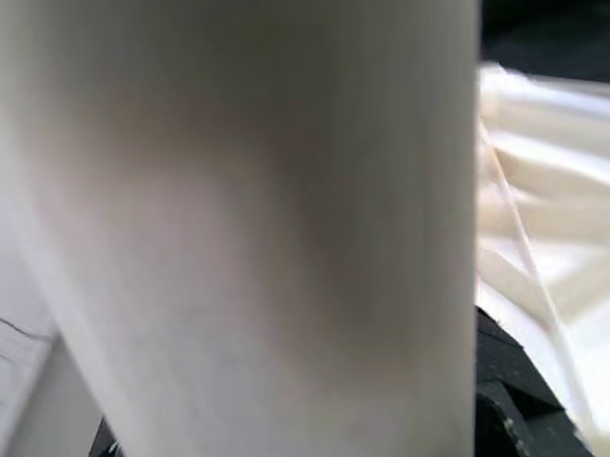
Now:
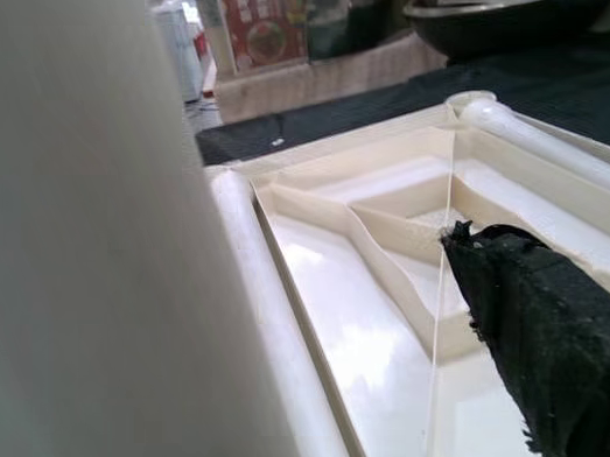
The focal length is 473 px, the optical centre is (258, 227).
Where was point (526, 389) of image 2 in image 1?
on the gripper
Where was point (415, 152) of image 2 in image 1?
hidden
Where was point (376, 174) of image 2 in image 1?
hidden
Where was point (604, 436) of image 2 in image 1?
on the gripper
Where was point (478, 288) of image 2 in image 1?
on the gripper
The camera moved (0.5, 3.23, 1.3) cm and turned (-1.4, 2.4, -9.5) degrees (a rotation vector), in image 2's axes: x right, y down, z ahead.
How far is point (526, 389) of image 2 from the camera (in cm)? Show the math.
Same point in image 1: it moves with the camera, so can't triangulate
Depth ≈ 7.6 cm
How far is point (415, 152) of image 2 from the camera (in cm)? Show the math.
Same point in image 1: hidden, so can't triangulate
Depth ≈ 43.9 cm
